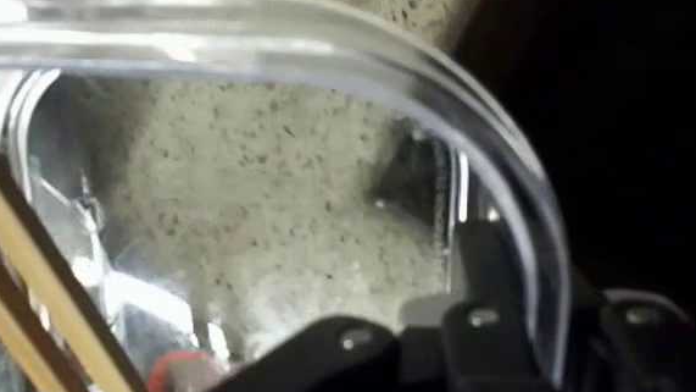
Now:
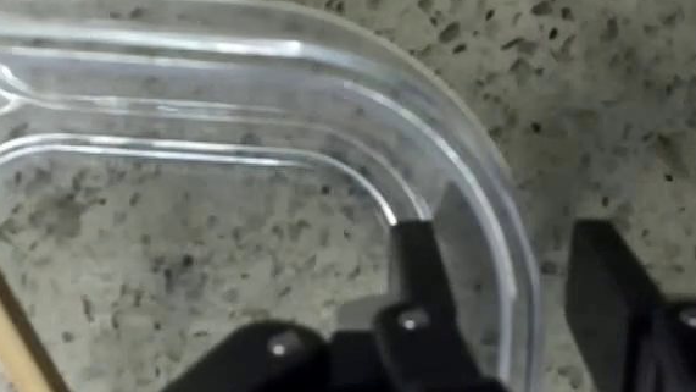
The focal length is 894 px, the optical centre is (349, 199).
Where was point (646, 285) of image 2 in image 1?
on the gripper
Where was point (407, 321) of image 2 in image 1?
on the gripper
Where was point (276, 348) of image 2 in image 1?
on the gripper
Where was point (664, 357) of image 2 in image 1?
on the gripper
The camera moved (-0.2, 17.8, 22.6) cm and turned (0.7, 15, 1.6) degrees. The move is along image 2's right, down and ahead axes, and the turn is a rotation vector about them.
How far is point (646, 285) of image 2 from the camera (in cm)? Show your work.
In image 1: it moves with the camera, so can't triangulate
Depth ≈ 14.0 cm
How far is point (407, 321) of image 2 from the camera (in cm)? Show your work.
In image 1: it moves with the camera, so can't triangulate
Depth ≈ 12.6 cm
